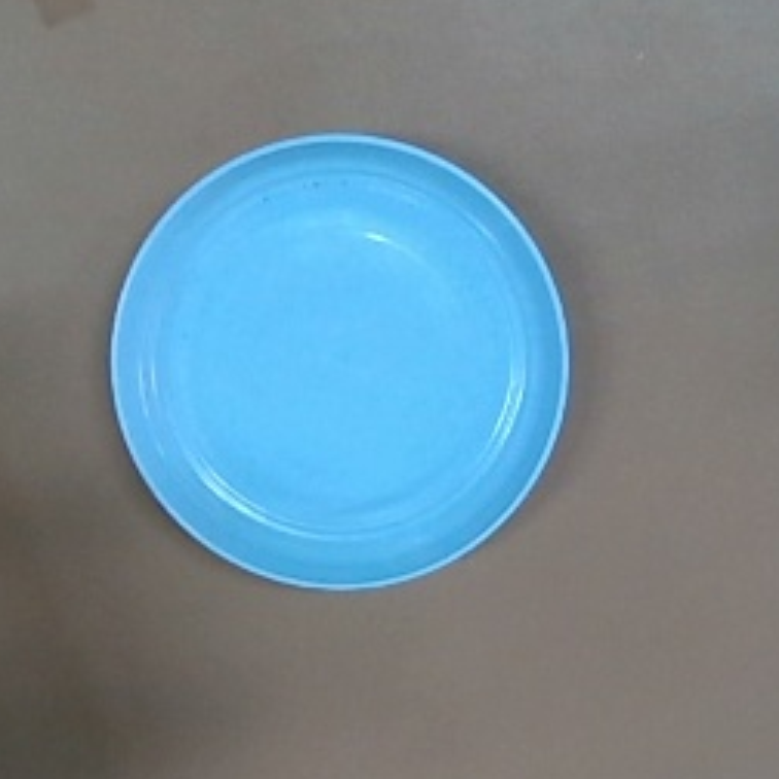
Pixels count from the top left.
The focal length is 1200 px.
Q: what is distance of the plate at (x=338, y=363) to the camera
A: Roughly 0.535 m.
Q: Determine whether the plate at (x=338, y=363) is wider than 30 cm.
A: No.
